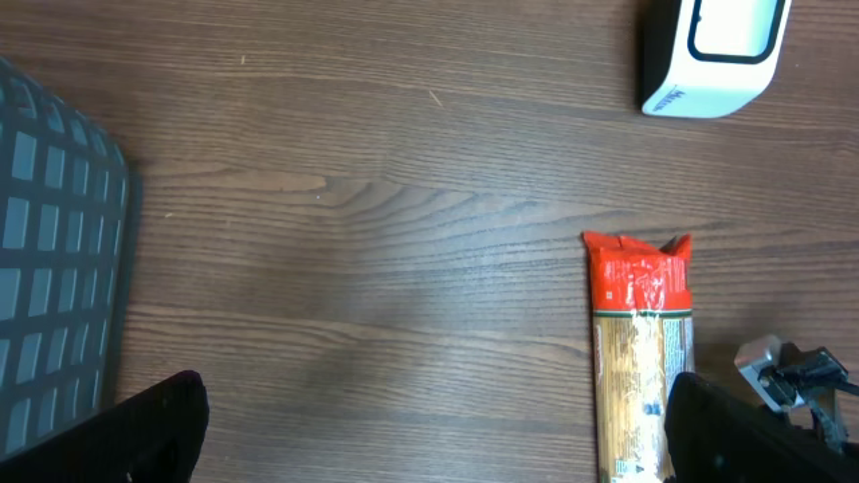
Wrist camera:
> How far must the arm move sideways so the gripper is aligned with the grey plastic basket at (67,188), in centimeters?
23.0 centimeters left
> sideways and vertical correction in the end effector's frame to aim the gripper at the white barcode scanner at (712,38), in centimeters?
22.4 centimeters right, 6.8 centimeters up
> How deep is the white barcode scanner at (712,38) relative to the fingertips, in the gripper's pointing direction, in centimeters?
31.2 centimeters
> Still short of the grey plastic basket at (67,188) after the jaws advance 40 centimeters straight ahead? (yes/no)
no
